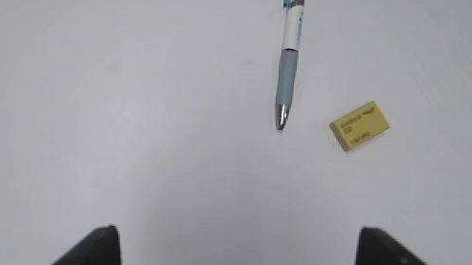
- How far do I need to slide sideways to line up with the blue pen at (291, 23), in cm? Spell it out.
- right: four centimetres
- What lateral offset separates the yellow eraser at (360, 123) from the gripper's fingertips, in cm? Spell it out.
- right: eight centimetres
- Is the gripper going to be short of the yellow eraser at (360, 123) even after moving 7.4 centimetres in the direction it points? (Y/N)
- Y
